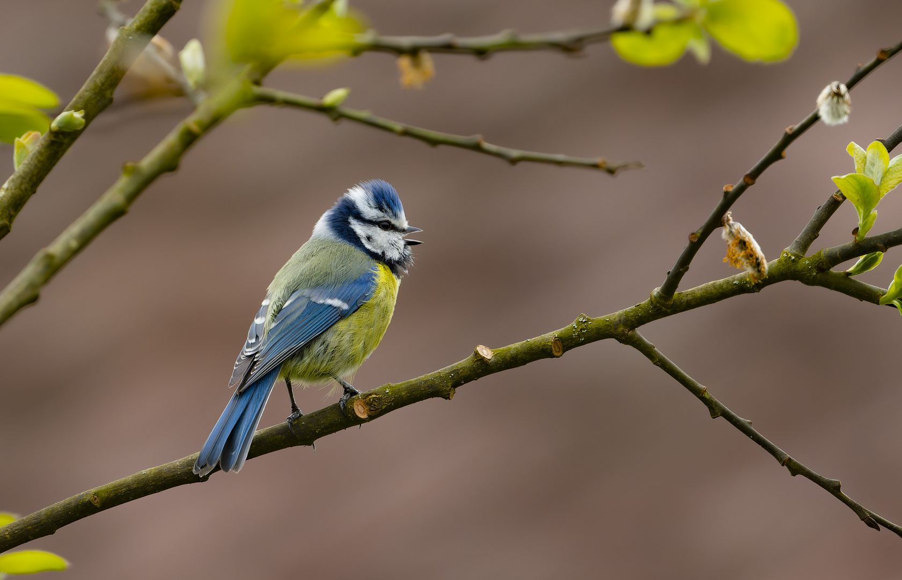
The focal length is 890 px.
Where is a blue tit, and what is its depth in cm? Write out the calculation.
Position in the image: (319, 315)
Edges: (202, 475), (397, 193)
Apparent size = √((397 − 202)² + (475 − 193)²) = 343 px
Real size ≈ 10.0 cm
Depth = focal length × real size / apparent size = 890 × 10.0 / 343 = 25.9 cm
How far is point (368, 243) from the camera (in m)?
0.292
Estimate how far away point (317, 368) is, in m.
0.254
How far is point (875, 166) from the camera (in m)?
0.142
